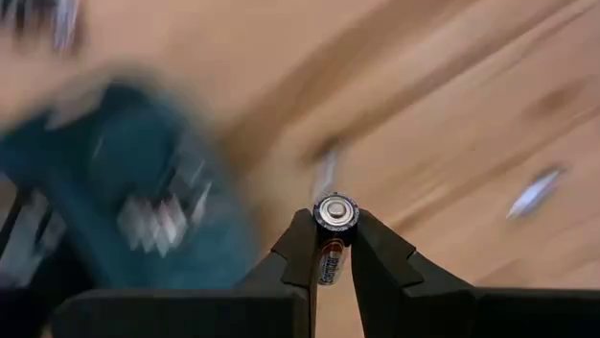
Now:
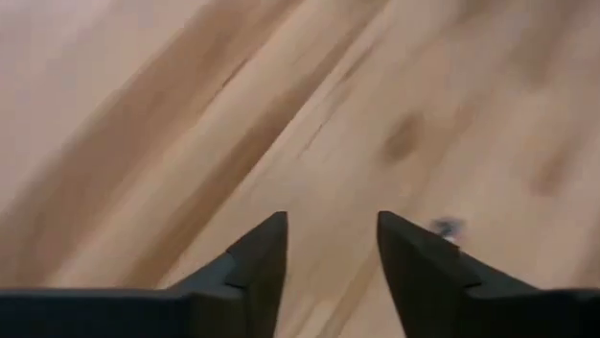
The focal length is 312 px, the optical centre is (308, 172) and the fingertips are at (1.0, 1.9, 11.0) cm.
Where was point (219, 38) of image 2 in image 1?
out of view
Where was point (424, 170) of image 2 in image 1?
[556, 130]
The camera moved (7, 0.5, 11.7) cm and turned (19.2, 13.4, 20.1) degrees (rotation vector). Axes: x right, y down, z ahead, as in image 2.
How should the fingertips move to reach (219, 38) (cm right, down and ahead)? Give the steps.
Match in image 1: out of view, so can't triangulate
Depth ~ 19.6 cm
Right of the camera = (x - centre x) * depth / focal length = (219 - 308) * 19.6 / 312 = -5.6 cm
Down from the camera = (y - centre y) * depth / focal length = (38 - 172) * 19.6 / 312 = -8.4 cm
From the fingertips = (right, down, depth) - fingertips = (-5.6, -8.4, 19.6) - (1.0, 1.9, 11.0) = (-6.6, -10.3, 8.6) cm
Between the fingers? no
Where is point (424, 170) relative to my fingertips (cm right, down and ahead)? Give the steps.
Match in image 1: (556, 130)
Lens distortion: small, but the parallax is too slight for a reliable depth
Depth ~ 20.7 cm
Right of the camera = (x - centre x) * depth / focal length = (424 - 308) * 20.7 / 312 = 7.7 cm
Down from the camera = (y - centre y) * depth / focal length = (170 - 172) * 20.7 / 312 = -0.1 cm
From the fingertips = (right, down, depth) - fingertips = (7.7, -0.1, 20.7) - (1.0, 1.9, 11.0) = (6.7, -2.0, 9.7) cm
Between the fingers? no
